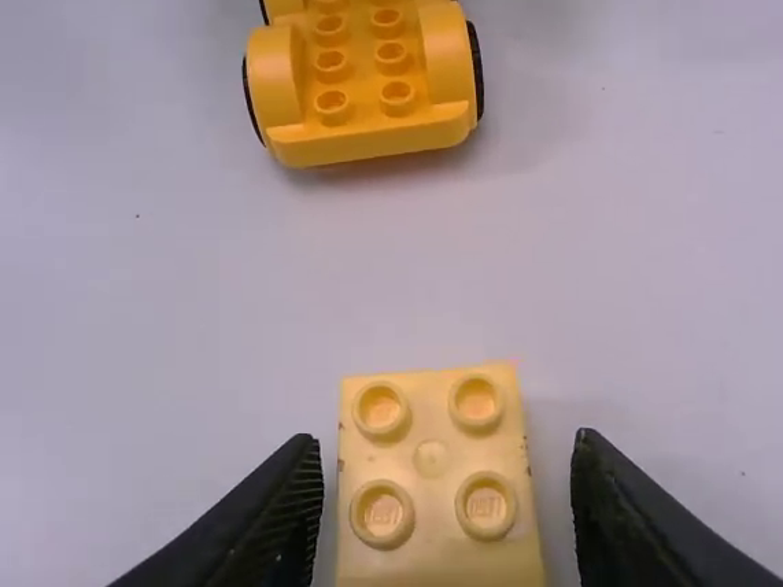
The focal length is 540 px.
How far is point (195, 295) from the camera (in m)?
0.132
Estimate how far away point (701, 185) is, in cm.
14.1
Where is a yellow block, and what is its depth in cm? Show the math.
Position in the image: (436, 512)
Opposite edges: (339, 475), (529, 475)
Apparent size = 529 - 339 = 190 px
Actual size: about 3.1 cm
Distance from the camera = focal length * actual size / apparent size = 540 * 3.1 / 190 = 8.8 cm
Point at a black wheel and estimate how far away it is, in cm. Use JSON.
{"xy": [471, 28], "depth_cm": 14.1}
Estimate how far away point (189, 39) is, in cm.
19.1
